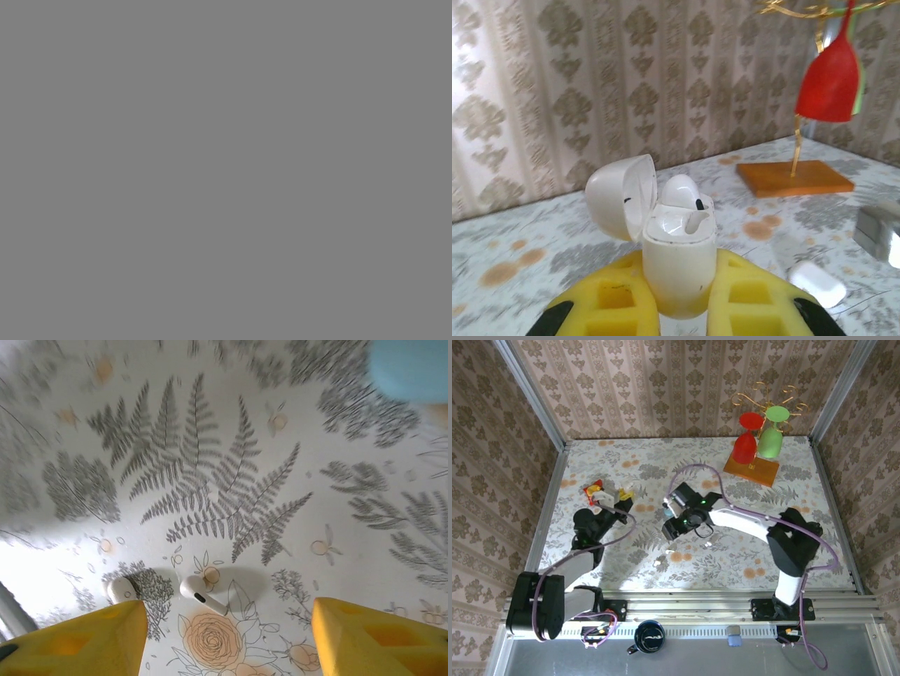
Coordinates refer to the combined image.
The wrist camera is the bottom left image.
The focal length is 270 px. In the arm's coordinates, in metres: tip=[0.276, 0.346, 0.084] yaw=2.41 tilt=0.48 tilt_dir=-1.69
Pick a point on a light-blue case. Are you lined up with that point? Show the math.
Light-blue case: at (410, 368)
Going straight down, the gripper lands at: (262, 562)
Gap right in the picture: about 0.067 m
Gap up in the picture: about 0.091 m
Picture right, in the arm's axes = (cos(yaw), sin(yaw)) = (cos(2.41), sin(2.41)) = (-0.744, 0.668)
Picture up, in the arm's axes = (-sin(yaw), cos(yaw)) = (-0.668, -0.744)
Move = gap right * picture right + gap up * picture up = 0.067 * (-0.744, 0.668) + 0.091 * (-0.668, -0.744) = (-0.111, -0.023) m
New position = tip + move = (0.276, 0.346) + (-0.111, -0.023) = (0.165, 0.323) m
Distance to move = sqrt((-0.111)^2 + (-0.023)^2) = 0.113 m
Lined up (within 0.02 m)? 0.113 >= 0.02, so no
